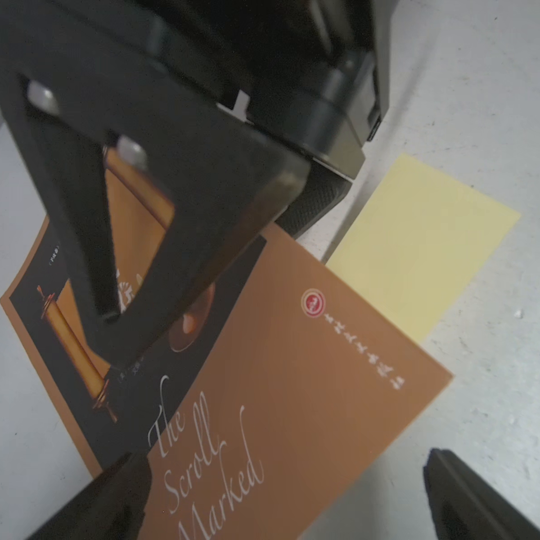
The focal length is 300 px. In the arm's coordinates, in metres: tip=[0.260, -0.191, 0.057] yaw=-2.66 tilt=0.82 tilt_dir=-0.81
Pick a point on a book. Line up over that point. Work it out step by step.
Book: at (274, 374)
Spot straight below the gripper: (283, 430)
Gap right in the picture ≈ 0.005 m, after correcting for the viewing angle (in raw pixels, the point is left of the landing spot)
Gap up in the picture ≈ 0.022 m
Picture right, in the arm's axes = (cos(yaw), sin(yaw)) = (cos(-2.66), sin(-2.66)) = (-0.886, -0.463)
Picture up, in the arm's axes = (-sin(yaw), cos(yaw)) = (0.463, -0.886)
Move = gap right * picture right + gap up * picture up = 0.005 * (-0.886, -0.463) + 0.022 * (0.463, -0.886) = (0.006, -0.022) m
New position = tip + move = (0.260, -0.191) + (0.006, -0.022) = (0.266, -0.213) m
Distance to move = sqrt(0.006^2 + (-0.022)^2) = 0.023 m
Already lined up (within 0.02 m)? 0.023 >= 0.02, so no
